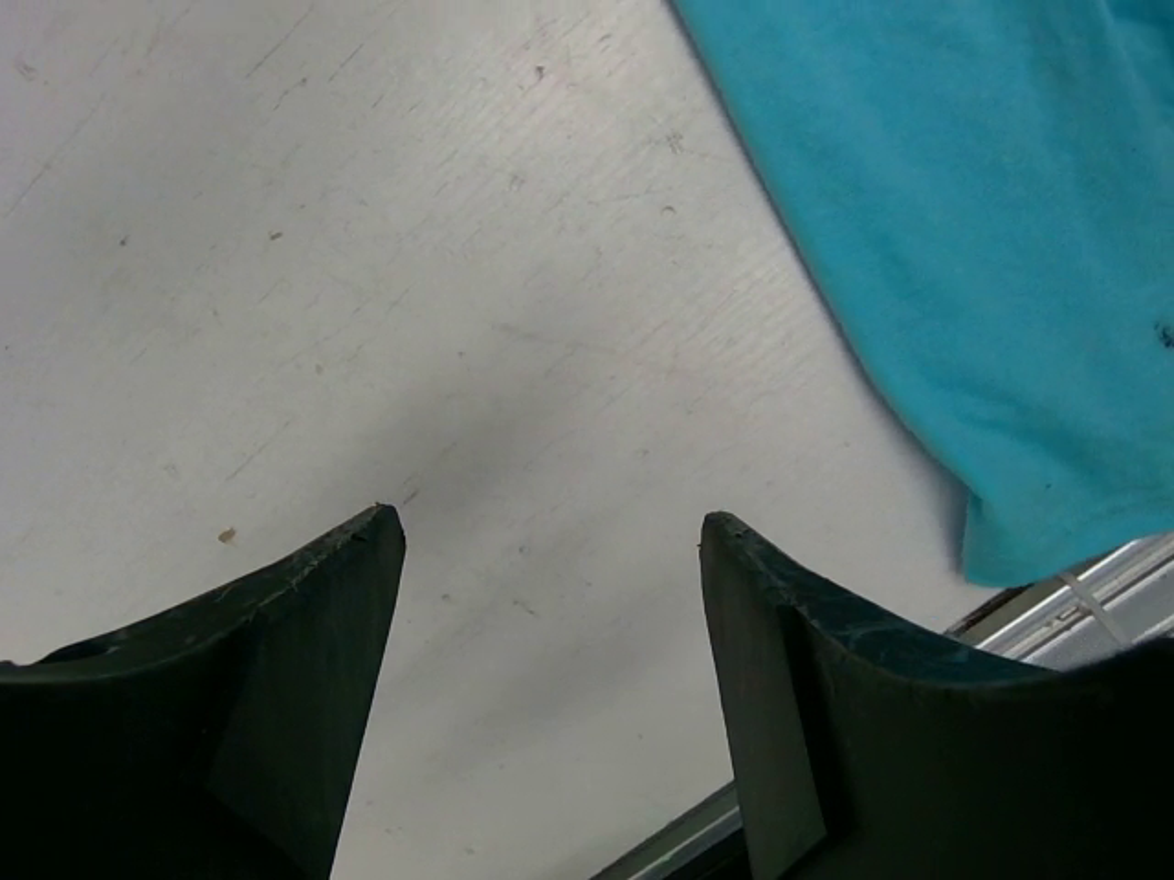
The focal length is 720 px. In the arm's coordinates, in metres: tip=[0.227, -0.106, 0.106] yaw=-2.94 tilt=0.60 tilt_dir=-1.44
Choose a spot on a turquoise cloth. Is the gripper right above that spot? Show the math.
Turquoise cloth: pixel (963, 156)
Where the gripper would land: (546, 414)
Offset right in the picture ~ 0.126 m
Offset up in the picture ~ 0.081 m
Picture right, in the arm's axes = (cos(yaw), sin(yaw)) = (cos(-2.94), sin(-2.94)) = (-0.980, -0.200)
Picture up, in the arm's axes = (-sin(yaw), cos(yaw)) = (0.200, -0.980)
Move = offset right * picture right + offset up * picture up = 0.126 * (-0.980, -0.200) + 0.081 * (0.200, -0.980) = (-0.107, -0.105) m
Goal = tip + move = (0.227, -0.106) + (-0.107, -0.105) = (0.120, -0.211) m
Distance to move = sqrt((-0.107)**2 + (-0.105)**2) = 0.150 m
Lined up (within 0.02 m)? 0.150 >= 0.02, so no
